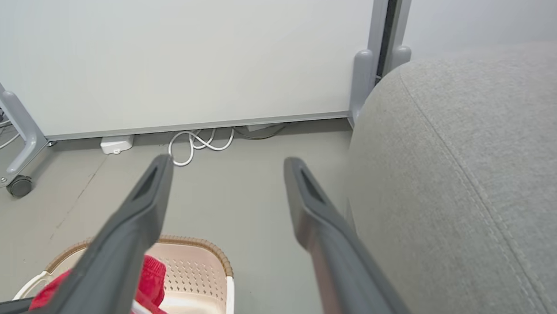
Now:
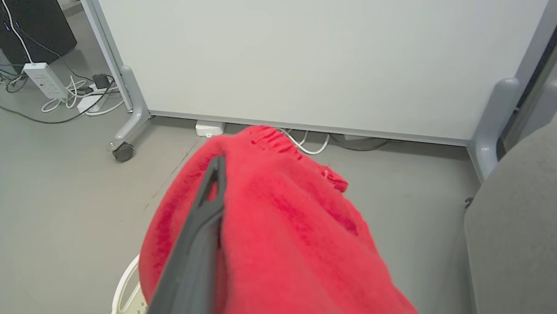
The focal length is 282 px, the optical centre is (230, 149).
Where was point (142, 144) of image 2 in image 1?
[43, 174]
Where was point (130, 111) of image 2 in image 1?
[25, 141]
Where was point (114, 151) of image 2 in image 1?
[7, 187]
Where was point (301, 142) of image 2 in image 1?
[209, 141]
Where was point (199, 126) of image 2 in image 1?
[104, 143]
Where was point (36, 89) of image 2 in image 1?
out of view
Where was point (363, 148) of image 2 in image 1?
[265, 136]
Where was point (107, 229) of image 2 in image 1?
[6, 272]
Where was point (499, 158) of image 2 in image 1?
hidden
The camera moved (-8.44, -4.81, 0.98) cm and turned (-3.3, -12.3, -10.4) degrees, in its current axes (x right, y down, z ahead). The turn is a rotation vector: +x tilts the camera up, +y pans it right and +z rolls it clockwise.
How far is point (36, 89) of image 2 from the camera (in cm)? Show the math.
In image 1: out of view, so can't triangulate
Depth ~ 148.0 cm
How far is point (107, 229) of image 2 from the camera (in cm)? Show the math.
In image 1: (6, 272)
Lens distortion: too large to triangulate
Depth ~ 71.5 cm
